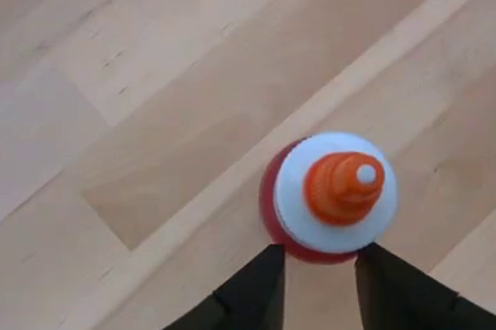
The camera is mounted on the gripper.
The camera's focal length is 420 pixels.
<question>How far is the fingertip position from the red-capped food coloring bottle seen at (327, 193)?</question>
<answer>It measures 0.031 m.</answer>
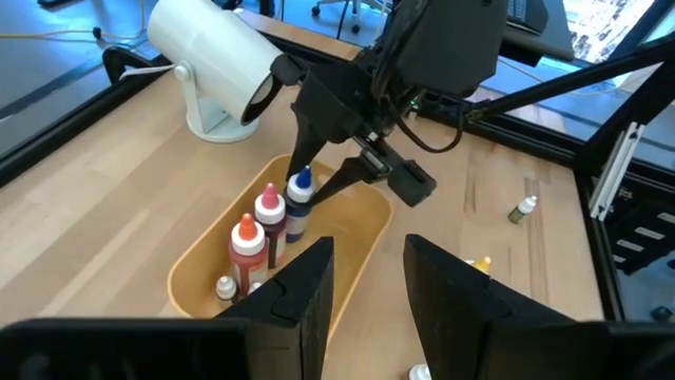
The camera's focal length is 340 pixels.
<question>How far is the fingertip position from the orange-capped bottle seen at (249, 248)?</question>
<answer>It measures 0.198 m.</answer>
